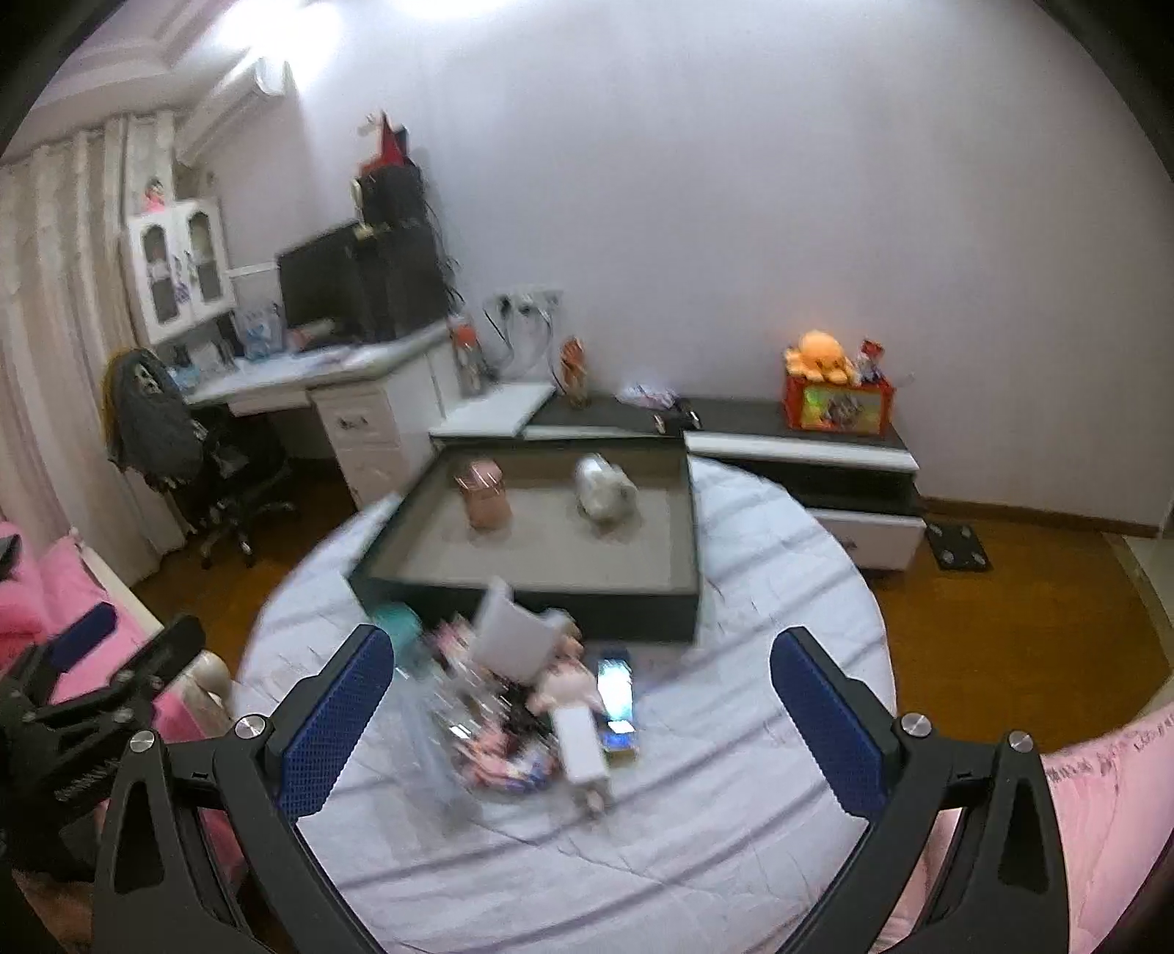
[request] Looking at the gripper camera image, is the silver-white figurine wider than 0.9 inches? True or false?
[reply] True
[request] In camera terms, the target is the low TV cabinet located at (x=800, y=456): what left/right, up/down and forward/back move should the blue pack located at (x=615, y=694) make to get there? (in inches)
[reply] Right: 22.2 inches / up: 9.8 inches / forward: 32.2 inches
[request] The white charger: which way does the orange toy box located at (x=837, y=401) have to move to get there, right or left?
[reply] Left
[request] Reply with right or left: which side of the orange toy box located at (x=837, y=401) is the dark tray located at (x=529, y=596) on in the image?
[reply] Left
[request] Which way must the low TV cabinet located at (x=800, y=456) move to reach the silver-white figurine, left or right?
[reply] Left
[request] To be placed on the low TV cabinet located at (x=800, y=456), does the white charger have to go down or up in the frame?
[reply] Up
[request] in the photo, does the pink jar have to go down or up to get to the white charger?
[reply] Down
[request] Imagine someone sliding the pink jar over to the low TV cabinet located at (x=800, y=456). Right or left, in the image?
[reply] Right
